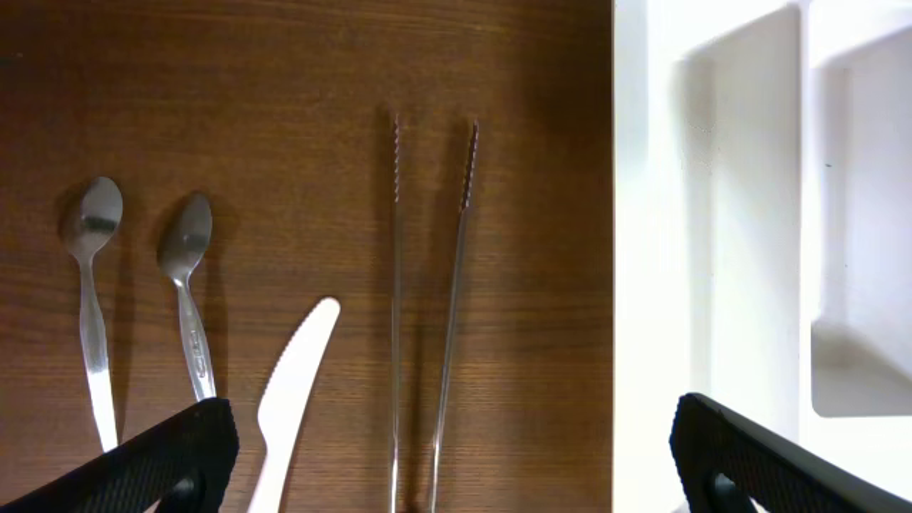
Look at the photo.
Prompt: Should the end effector go left or right so it's aligned with the white knife?
Response: left

Prompt: Guess how far the white knife is from the lens. No need to be exact.
Response: 0.24 m

Prompt: How far is it from the fingertips to the metal spoon seen at (185,241)? No need to be exact.
Response: 0.20 m

Prompt: To get my fingers lined up with the thin shiny metal utensil seen at (90,223), which way and how far do I move sideways? No need to be exact.
Response: 0.18 m left

